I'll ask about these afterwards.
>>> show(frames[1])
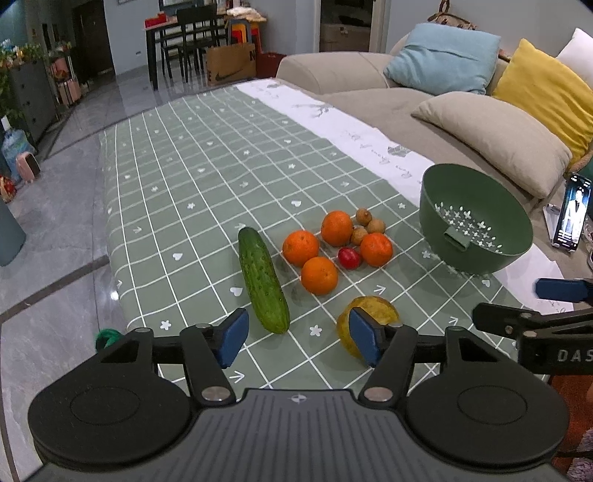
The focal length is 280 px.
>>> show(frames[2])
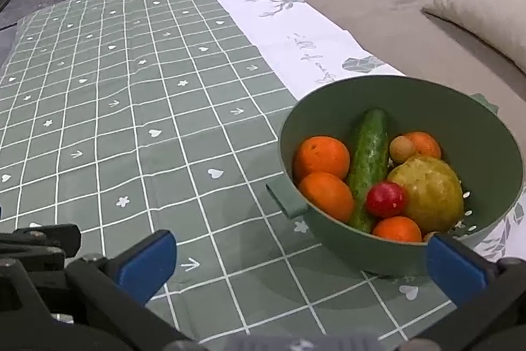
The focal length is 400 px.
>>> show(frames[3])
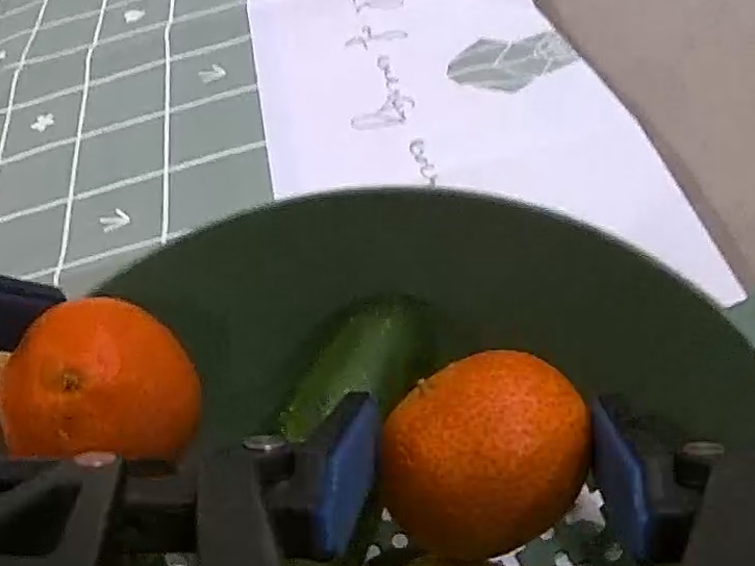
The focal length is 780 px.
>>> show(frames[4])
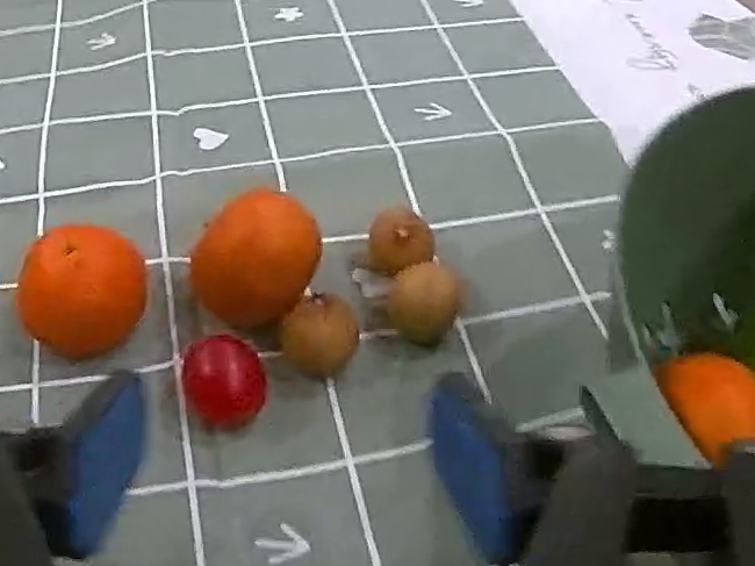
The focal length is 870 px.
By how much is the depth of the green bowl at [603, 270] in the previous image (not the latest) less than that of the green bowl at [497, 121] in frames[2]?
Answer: 13.6 cm
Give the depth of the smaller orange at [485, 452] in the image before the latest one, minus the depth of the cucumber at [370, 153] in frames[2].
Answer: -20.5 cm
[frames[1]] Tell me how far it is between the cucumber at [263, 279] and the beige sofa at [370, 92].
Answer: ~83.4 cm
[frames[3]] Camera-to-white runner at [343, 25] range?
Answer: ~40.6 cm
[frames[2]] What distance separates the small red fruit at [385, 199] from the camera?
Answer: ~28.8 cm
